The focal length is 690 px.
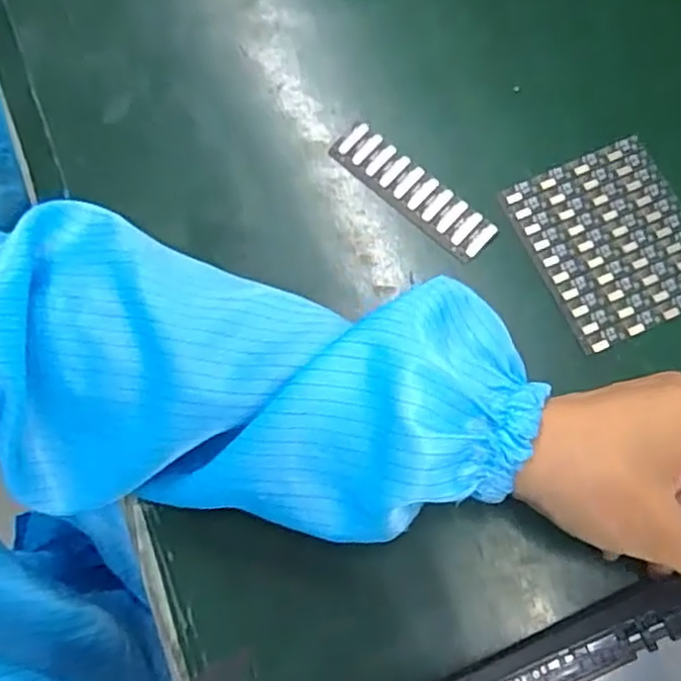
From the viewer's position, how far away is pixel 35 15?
17.55 inches

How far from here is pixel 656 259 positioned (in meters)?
0.327

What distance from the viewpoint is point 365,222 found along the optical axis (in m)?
0.359

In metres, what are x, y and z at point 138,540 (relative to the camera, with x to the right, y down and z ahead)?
(-0.086, 0.089, 0.318)

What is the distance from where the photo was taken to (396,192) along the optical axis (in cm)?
36.1

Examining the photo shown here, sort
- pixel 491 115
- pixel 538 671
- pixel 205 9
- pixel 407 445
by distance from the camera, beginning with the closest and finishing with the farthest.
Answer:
1. pixel 407 445
2. pixel 538 671
3. pixel 491 115
4. pixel 205 9

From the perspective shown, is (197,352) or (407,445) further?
(197,352)

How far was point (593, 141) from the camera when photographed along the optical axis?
35.5cm

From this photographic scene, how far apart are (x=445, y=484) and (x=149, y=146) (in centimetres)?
26.3

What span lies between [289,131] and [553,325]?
17.7cm

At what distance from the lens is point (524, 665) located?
253 millimetres

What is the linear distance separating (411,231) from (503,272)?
5.2 cm

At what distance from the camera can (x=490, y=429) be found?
23.4 centimetres

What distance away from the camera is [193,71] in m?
0.413

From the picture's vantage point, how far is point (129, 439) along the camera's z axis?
276mm

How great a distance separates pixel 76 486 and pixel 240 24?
27.7 centimetres

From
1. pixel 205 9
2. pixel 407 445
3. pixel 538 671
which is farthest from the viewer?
pixel 205 9

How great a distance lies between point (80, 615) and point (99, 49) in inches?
12.07

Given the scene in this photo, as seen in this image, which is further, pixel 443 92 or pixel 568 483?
pixel 443 92

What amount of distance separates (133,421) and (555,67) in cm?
28.1

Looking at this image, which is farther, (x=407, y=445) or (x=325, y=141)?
(x=325, y=141)

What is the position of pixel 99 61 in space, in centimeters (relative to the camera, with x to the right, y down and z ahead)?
(-13.1, -15.5, 42.7)

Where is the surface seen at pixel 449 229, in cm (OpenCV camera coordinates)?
(5.7, -5.5, 34.9)
